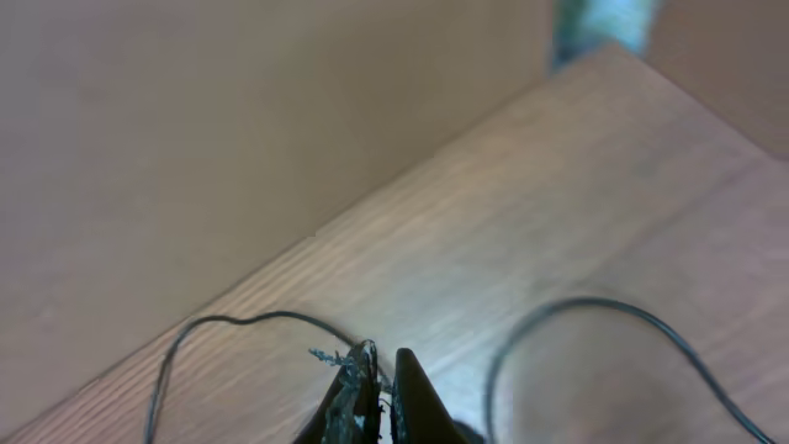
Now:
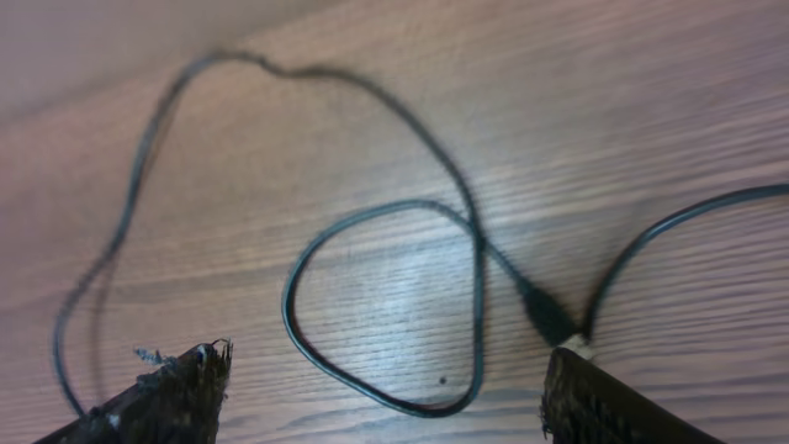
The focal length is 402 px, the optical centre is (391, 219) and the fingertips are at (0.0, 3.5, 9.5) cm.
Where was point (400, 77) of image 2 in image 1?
[321, 302]
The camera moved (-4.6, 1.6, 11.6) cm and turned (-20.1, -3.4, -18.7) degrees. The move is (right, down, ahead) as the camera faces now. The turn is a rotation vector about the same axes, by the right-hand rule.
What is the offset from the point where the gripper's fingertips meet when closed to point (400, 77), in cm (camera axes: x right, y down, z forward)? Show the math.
Same point in image 1: (321, 302)
Lens distortion: small
Without the rotation = (321, 302) rotated by (20.1, 3.4, 18.7) degrees = (346, 139)
Shift in y = 139 - 77 = 62 px
Pixels from centre = 139 - 219 = -80 px
Depth = (focal length * move down - pixels from centre * move ahead) / shift = (402 * 1.6 - (-80) * 11.6) / 62 = (643.2 - (-928)) / 62 = 1571.2 / 62 = 25.3 cm
Right of the camera = (x - centre x) * depth / focal length = (400 - 391) * 25.3 / 402 = 0.6 cm
Down from the camera = (y - centre y) * depth / focal length = (77 - 219) * 25.3 / 402 = -8.9 cm
From the fingertips = (right, down, depth) - fingertips = (0.6, -8.9, 25.3) - (0.0, 3.5, 9.5) = (0.6, -12.4, 15.8) cm
Between the fingers? no
